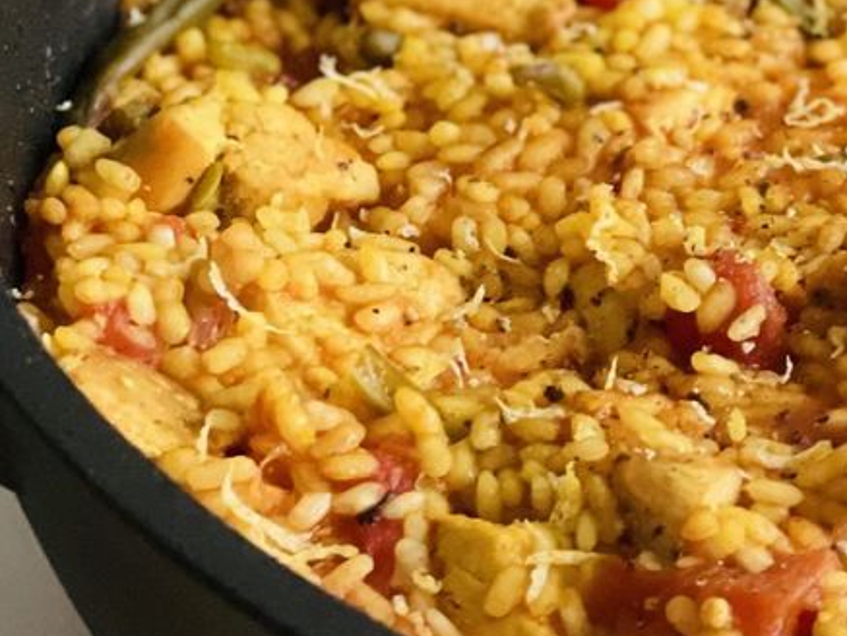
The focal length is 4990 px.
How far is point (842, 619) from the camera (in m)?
0.563
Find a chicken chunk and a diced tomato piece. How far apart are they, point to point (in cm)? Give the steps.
Chicken chunk: pixel (456, 2), depth ≈ 67.4 cm
Diced tomato piece: pixel (727, 582), depth ≈ 56.7 cm
Offset in the image plane ≈ 7.3 cm
Depth offset = 67.4 - 56.7 = 10.7 cm
Distance = √(offset in the image plane² + depth offset²) = √(7.3² + 10.7²) = 13.0 cm
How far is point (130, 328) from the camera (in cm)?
60.6
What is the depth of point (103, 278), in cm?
61.0
